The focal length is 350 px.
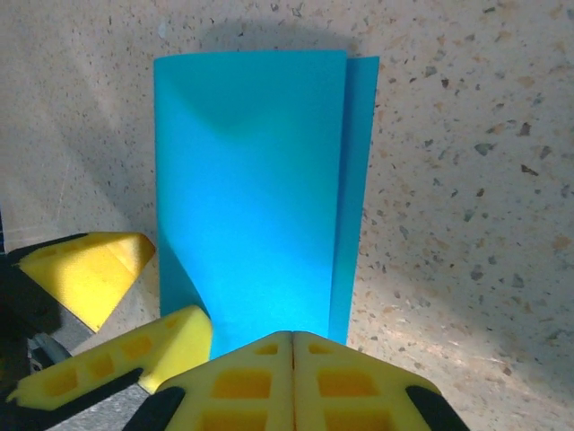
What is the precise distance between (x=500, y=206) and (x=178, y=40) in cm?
16.3

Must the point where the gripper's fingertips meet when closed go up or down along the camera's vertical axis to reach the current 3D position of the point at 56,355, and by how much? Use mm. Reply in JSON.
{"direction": "down", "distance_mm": 128}

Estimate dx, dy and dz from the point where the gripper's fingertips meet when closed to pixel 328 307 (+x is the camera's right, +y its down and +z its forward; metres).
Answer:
(0.013, -0.003, 0.034)

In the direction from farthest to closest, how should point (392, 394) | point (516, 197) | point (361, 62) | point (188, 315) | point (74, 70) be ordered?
point (74, 70) → point (188, 315) → point (361, 62) → point (516, 197) → point (392, 394)

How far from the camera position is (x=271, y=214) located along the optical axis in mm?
126

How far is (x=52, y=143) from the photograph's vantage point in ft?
1.052

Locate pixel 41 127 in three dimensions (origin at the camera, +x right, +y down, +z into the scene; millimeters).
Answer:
(-238, -89, 335)

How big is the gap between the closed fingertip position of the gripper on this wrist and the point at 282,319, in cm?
4.1

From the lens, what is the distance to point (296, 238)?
12.5 centimetres

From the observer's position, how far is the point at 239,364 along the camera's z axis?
73mm

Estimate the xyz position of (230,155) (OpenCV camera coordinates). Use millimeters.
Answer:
(-21, -23, 127)

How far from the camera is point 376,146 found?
0.112 m

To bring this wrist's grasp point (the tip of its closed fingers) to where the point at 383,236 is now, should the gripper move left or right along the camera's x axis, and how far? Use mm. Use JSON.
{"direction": "right", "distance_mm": 30}

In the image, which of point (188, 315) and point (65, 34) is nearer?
point (188, 315)

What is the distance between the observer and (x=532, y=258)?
0.088 meters

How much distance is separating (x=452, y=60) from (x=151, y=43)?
164 millimetres

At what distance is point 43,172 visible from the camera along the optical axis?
348mm

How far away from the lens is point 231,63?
11.9 cm

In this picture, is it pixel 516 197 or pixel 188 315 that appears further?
pixel 188 315

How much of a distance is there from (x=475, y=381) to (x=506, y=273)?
3.4 cm

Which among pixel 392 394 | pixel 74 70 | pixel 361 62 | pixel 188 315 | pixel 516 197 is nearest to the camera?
pixel 392 394

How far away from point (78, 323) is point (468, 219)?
0.676 ft

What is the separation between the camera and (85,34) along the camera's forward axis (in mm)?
246

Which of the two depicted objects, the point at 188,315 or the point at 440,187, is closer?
the point at 440,187

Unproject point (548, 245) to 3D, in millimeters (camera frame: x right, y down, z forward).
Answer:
(64, 7, 86)

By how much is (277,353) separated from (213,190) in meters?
0.073

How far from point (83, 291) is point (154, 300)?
4.3 cm
